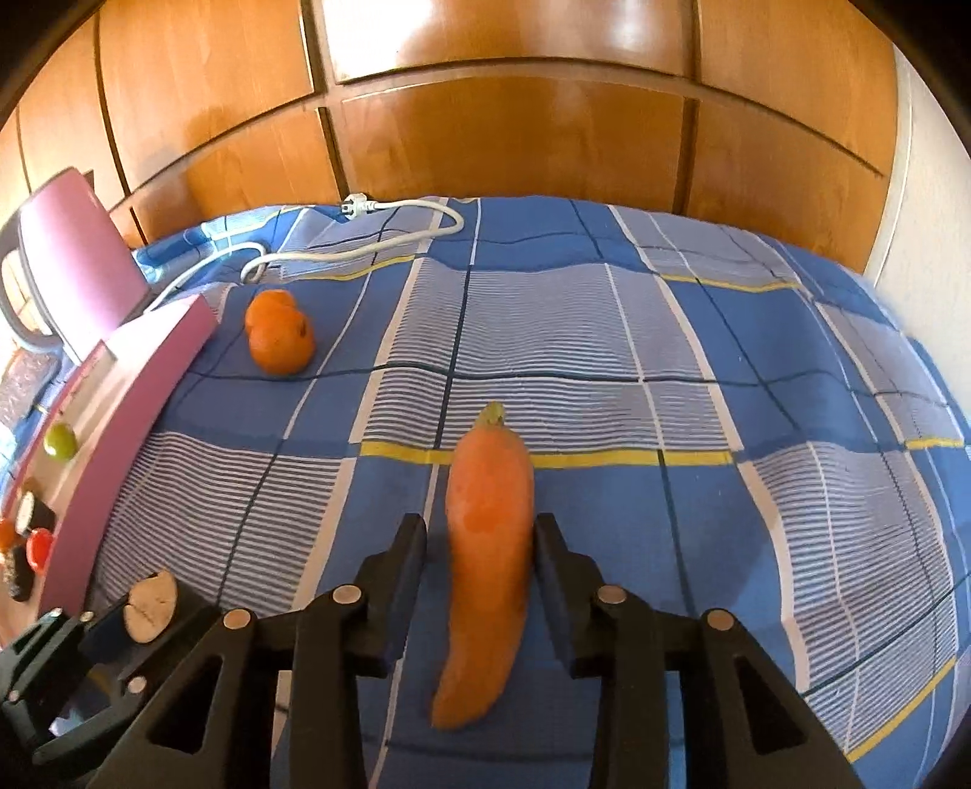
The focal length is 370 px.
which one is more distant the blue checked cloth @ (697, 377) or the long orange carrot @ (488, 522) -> The blue checked cloth is further.
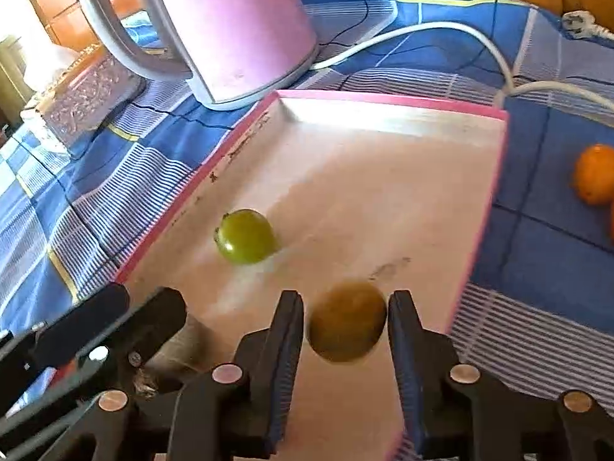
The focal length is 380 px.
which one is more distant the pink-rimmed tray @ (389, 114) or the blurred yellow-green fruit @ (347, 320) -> The pink-rimmed tray is further.
